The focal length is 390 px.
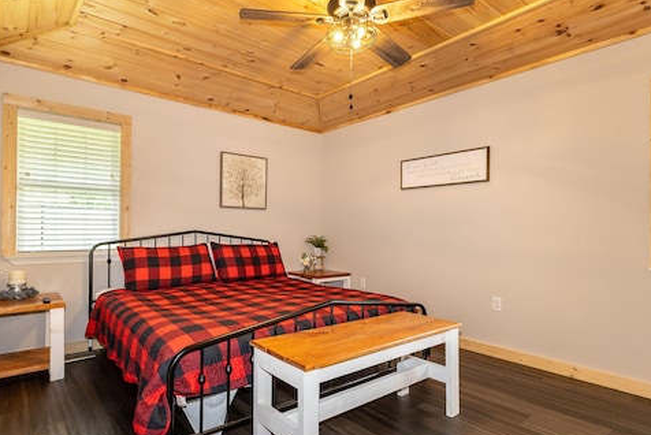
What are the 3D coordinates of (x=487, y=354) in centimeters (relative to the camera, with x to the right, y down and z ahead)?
(151, 128, 356)

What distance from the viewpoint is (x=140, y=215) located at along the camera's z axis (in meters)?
3.91

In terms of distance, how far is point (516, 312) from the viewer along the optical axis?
339cm

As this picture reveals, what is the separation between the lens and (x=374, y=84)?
4250 millimetres

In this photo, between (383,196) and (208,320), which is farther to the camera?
(383,196)

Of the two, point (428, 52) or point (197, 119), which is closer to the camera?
point (428, 52)

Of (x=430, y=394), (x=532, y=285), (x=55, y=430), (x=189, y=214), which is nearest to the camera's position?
(x=55, y=430)

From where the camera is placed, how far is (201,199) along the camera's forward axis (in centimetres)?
435

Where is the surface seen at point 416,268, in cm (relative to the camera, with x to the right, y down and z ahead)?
(100, 57, 422)

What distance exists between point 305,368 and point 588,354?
8.29 feet

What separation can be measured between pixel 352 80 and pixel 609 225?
280 cm

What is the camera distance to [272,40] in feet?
11.3

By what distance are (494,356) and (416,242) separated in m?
1.36

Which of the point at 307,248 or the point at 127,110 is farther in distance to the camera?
the point at 307,248

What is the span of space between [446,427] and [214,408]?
135 cm

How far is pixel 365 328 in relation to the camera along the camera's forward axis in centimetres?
227

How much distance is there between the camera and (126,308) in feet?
8.55

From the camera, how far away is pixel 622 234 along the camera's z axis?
283 centimetres

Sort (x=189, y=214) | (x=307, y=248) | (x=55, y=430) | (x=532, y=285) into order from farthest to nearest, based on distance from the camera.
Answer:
(x=307, y=248), (x=189, y=214), (x=532, y=285), (x=55, y=430)

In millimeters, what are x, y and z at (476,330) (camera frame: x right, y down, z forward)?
(1443, 1081, 3656)

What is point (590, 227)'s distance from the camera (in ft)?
9.82

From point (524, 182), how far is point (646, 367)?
63.6 inches

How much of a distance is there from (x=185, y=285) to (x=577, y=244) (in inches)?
131
